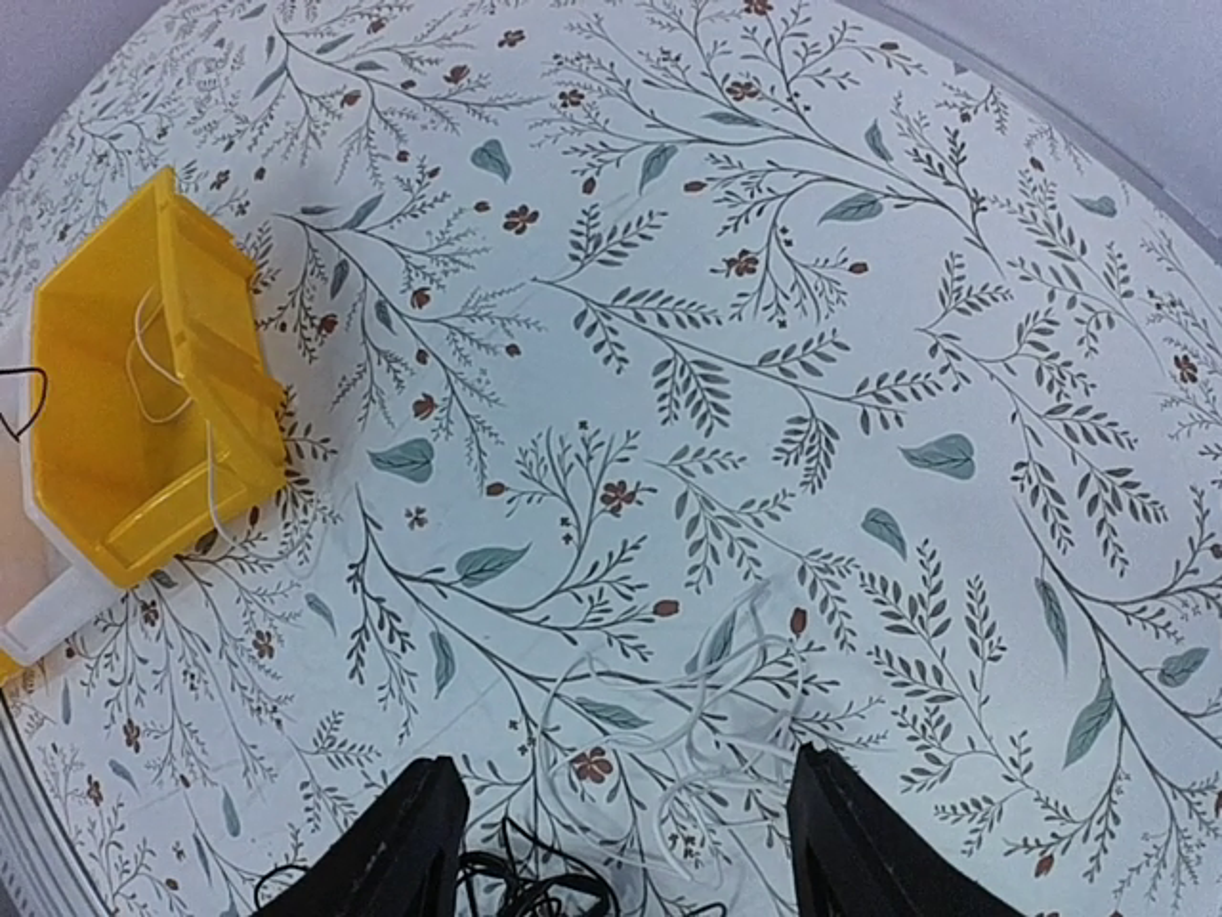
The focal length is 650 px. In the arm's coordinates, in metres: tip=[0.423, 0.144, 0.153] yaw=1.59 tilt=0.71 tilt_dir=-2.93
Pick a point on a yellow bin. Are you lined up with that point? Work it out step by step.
Yellow bin: at (117, 478)
Going straight down, the gripper lands at: (684, 688)
Offset right in the picture ≈ -0.285 m
Offset up in the picture ≈ 0.089 m
Picture right, in the arm's axes = (cos(yaw), sin(yaw)) = (cos(1.59), sin(1.59)) = (-0.019, 1.000)
Picture up, in the arm's axes = (-sin(yaw), cos(yaw)) = (-1.000, -0.019)
Move = offset right · picture right + offset up · picture up = -0.285 · (-0.019, 1.000) + 0.089 · (-1.000, -0.019) = (-0.084, -0.287) m
Target = tip + move = (0.423, 0.144) + (-0.084, -0.287) = (0.339, -0.143) m
Distance to move = √((-0.084)² + (-0.287)²) = 0.299 m
Lined up (within 0.02 m)? 0.299 ≥ 0.02, so no
